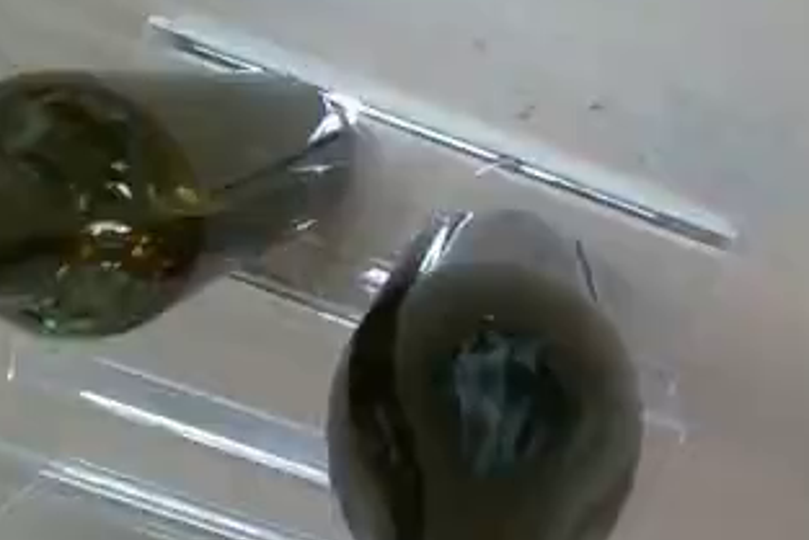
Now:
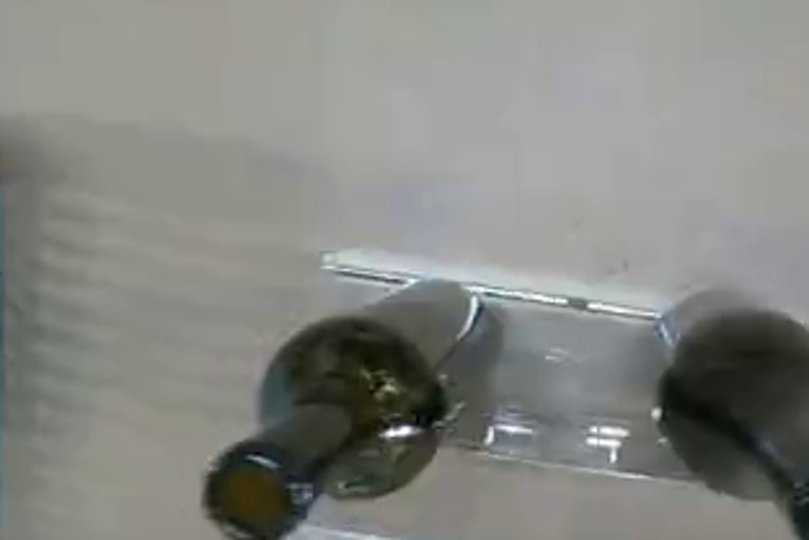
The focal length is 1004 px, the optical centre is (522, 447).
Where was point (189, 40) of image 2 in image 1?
out of view
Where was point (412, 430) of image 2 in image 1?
[142, 253]
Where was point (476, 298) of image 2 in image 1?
[339, 112]
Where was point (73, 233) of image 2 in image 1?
out of view
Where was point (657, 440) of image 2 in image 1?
hidden
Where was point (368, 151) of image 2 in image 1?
out of view
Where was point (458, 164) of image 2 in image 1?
out of view
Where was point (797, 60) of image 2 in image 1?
out of view
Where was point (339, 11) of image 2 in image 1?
out of view
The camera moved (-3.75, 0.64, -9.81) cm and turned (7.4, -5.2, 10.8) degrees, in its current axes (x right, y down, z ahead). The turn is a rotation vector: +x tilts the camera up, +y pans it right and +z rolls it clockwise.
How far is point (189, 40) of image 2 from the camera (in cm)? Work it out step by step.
Match in image 1: out of view, so can't triangulate
Estimated depth: about 58.2 cm
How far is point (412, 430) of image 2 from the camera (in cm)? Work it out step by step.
Match in image 1: (142, 253)
Lens distortion: small
With the camera's turn undone = (142, 253) rotated by (-7.4, 5.2, -10.8) degrees = (230, 451)
Parallax in x = 230 - 412 = -182 px
Pixels from centre = 230 - 522 = -292 px
Depth = (focal length * move right - pixels from centre * move ahead) / parallax = (1004 * (-3.75) - (-292) * (-9.81)) / (-182) = (-3765 - 2864.52) / (-182) = -6629.52 / (-182) = 36.4 cm
